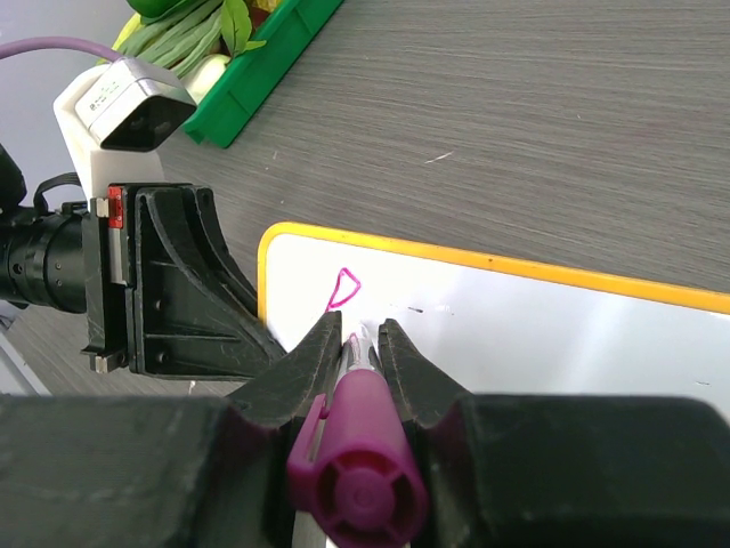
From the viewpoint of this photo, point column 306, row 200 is 42.7 centimeters away.
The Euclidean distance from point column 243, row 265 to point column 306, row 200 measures 8.6 centimeters.
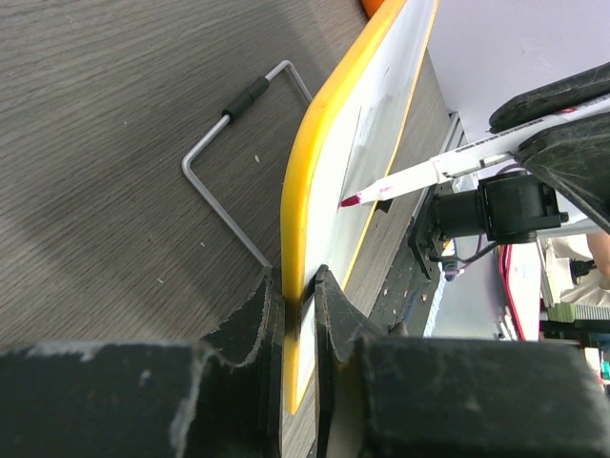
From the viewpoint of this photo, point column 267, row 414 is 6.7 centimeters away.
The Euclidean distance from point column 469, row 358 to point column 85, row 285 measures 18.0 centimeters.
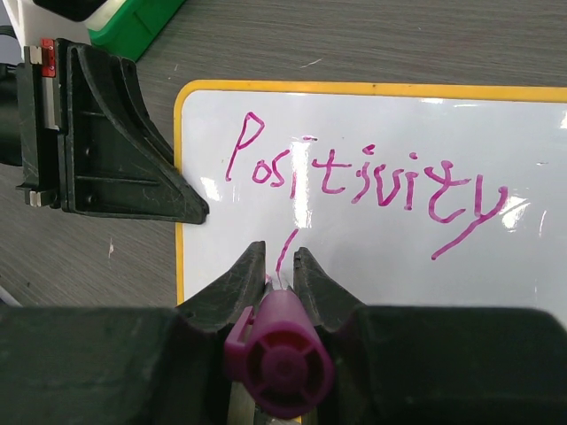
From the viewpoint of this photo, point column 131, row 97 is 23.0 centimeters away.
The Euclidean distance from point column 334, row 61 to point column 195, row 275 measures 26.4 centimeters.
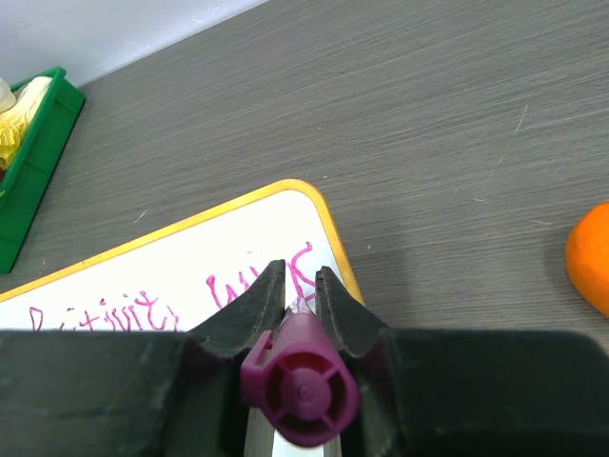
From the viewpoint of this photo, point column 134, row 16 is 60.4 centimeters away.
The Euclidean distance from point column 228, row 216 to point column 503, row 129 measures 24.5 centimeters.
